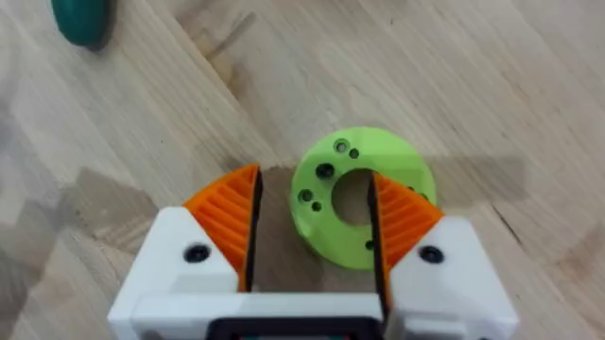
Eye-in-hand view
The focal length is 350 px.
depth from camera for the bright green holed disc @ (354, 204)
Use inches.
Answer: 9.0in
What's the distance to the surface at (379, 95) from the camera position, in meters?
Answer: 0.235m
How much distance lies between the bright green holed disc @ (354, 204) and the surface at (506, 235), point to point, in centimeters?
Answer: 9.8cm
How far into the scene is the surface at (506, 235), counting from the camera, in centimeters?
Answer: 22.1cm
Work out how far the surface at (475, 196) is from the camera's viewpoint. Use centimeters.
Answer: 22.5cm
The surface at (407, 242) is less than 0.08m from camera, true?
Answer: No
